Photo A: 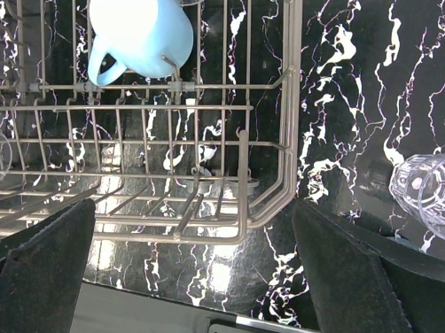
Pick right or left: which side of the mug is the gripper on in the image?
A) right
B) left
A
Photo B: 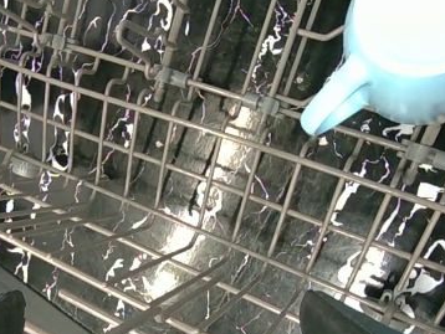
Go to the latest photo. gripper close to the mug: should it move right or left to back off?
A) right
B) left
B
